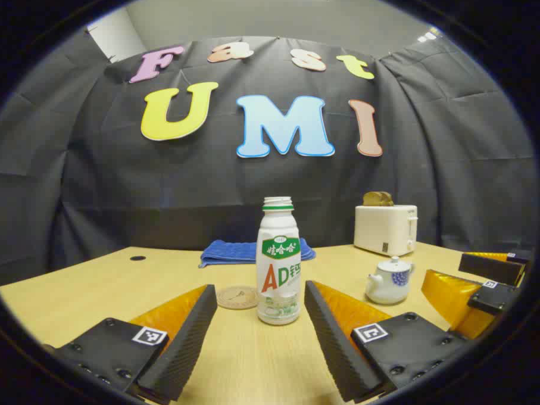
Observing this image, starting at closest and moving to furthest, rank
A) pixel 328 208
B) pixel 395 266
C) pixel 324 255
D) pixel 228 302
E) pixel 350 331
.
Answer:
pixel 350 331 < pixel 395 266 < pixel 228 302 < pixel 324 255 < pixel 328 208

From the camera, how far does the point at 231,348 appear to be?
0.581ft

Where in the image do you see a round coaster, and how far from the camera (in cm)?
[238, 298], 32.6 cm

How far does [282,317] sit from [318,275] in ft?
0.686

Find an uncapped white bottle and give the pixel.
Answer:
(280, 263)

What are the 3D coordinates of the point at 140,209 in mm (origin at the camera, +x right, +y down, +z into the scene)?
(-497, 30, 609)

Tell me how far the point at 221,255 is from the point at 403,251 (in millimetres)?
567

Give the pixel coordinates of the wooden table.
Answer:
(83,292)

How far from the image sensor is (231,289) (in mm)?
363

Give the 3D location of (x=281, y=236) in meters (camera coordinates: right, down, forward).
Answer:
(0.014, 0.047, 0.226)

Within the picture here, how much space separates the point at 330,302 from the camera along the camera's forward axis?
108 millimetres

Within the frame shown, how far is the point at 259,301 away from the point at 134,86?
3.735 ft

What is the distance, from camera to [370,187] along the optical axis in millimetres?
716

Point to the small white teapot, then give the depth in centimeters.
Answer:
(390, 281), 23.7 centimeters

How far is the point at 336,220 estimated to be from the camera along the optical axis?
2.286 ft

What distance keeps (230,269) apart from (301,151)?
1.696 ft

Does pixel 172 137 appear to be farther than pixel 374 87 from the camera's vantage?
No

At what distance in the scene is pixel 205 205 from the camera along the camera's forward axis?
0.639 m

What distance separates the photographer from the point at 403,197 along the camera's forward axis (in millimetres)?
740

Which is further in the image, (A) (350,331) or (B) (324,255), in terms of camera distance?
(B) (324,255)

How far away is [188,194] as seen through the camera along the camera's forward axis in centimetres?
63.3
